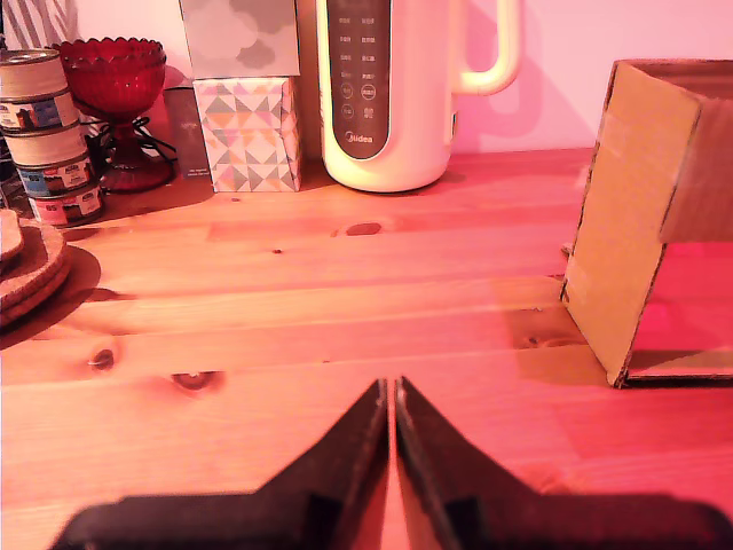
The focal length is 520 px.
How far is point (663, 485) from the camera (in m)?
0.259
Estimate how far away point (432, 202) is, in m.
0.542
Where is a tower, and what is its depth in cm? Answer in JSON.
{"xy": [643, 229], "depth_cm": 28.4}
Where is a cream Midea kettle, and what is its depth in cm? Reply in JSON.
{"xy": [394, 92], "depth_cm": 51.0}
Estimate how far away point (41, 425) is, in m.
0.300
